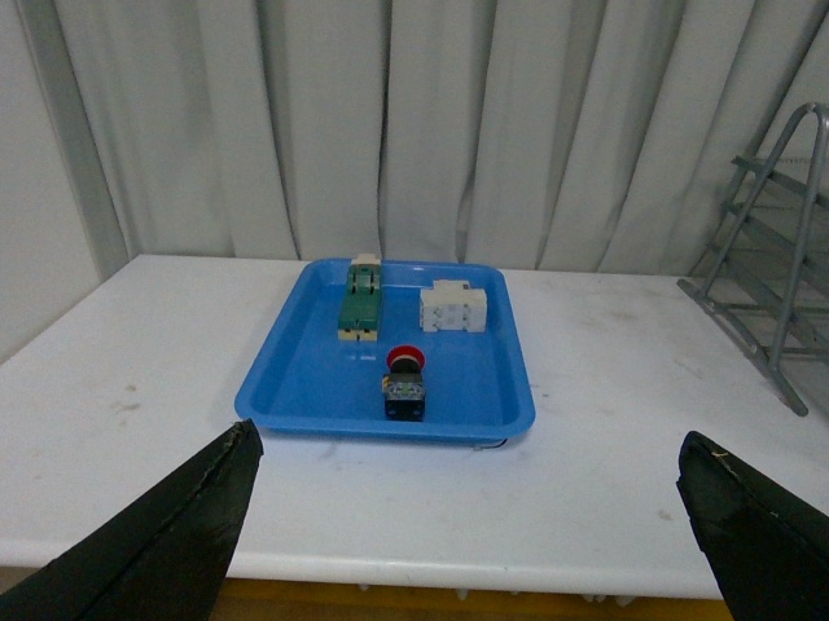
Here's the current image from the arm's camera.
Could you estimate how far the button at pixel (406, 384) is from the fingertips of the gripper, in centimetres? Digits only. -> 37.2
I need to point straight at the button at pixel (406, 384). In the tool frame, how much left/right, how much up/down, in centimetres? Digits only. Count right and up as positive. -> -1.6, -21.9
